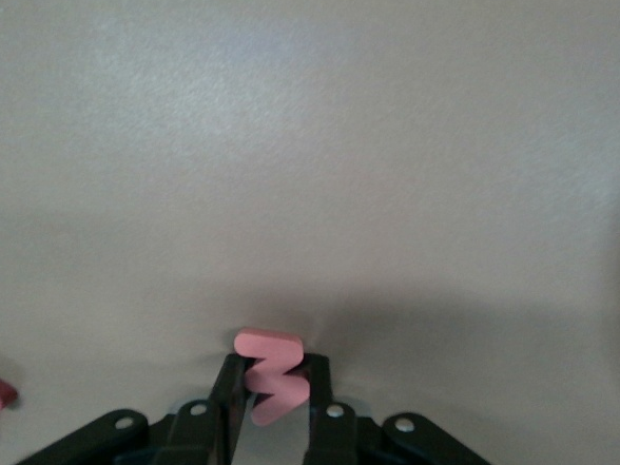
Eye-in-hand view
[INFO] pixel column 546, row 41 distance from viewpoint: 0.15 m.
[INFO] pixel column 514, row 10 camera distance: 0.15 m.
[INFO] pixel column 432, row 390 distance from viewpoint: 0.16 m.
[INFO] pixel column 596, row 264 distance from lens: 0.16 m.
[INFO] Euclidean pixel column 197, row 359–pixel column 546, row 41: 0.18 m.
